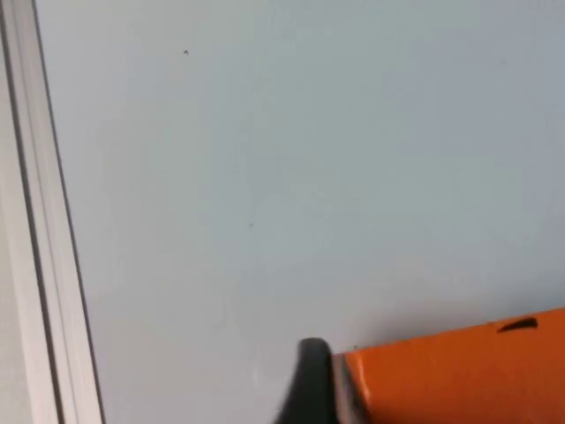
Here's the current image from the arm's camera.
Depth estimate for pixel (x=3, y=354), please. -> 15.3 cm
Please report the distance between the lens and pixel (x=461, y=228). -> 16.7 cm
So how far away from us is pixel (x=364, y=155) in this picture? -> 17.1 cm
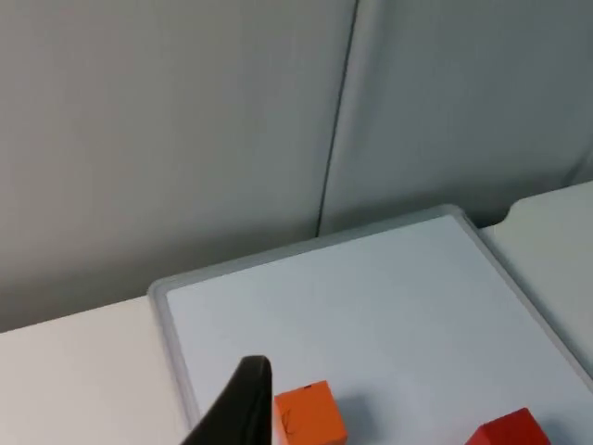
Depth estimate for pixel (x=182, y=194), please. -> 57.6 cm
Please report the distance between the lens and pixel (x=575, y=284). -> 67.1 cm
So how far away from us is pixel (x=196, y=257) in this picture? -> 65.6 cm
